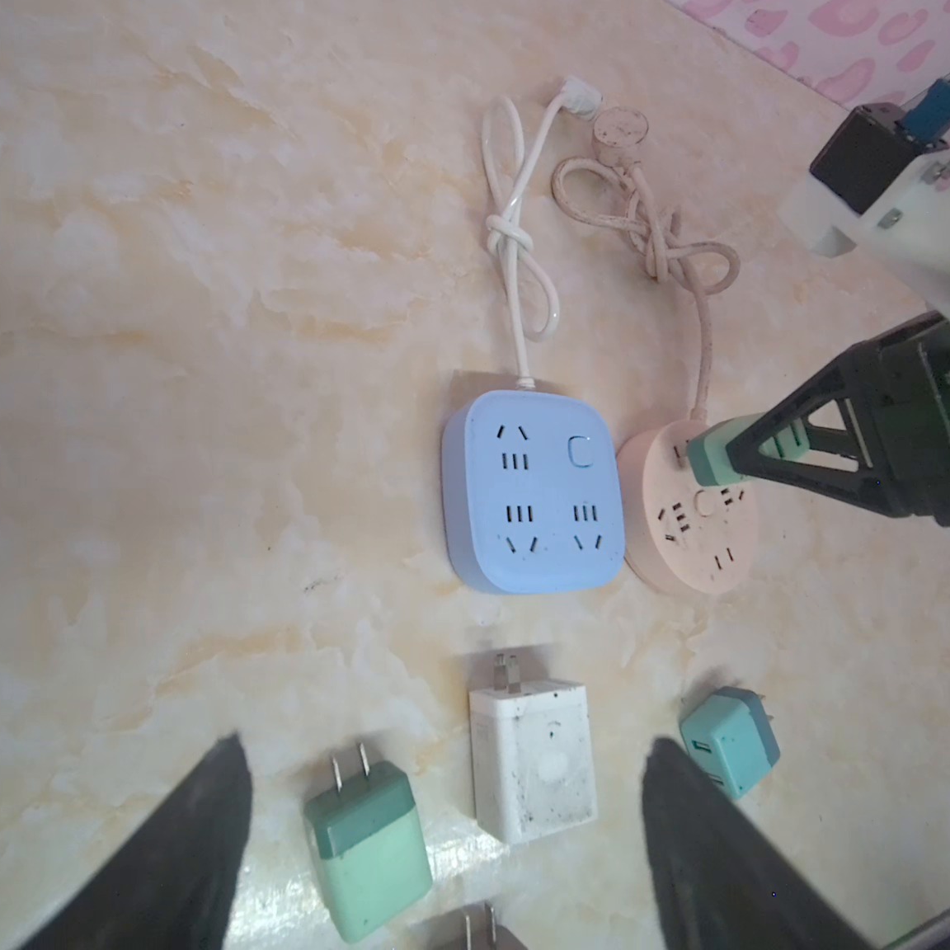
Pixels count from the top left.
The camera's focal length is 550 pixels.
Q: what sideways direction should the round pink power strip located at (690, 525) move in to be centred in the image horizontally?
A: Left
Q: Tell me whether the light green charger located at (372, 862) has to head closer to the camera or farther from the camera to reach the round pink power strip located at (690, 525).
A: Farther
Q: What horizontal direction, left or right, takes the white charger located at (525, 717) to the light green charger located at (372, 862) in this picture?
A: Left
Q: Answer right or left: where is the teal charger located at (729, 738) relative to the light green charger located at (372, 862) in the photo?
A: Right
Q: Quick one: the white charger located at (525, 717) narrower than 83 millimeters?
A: Yes
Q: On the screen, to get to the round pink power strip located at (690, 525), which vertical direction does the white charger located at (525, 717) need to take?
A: Up
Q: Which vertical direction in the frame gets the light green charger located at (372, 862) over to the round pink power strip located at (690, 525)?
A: Up
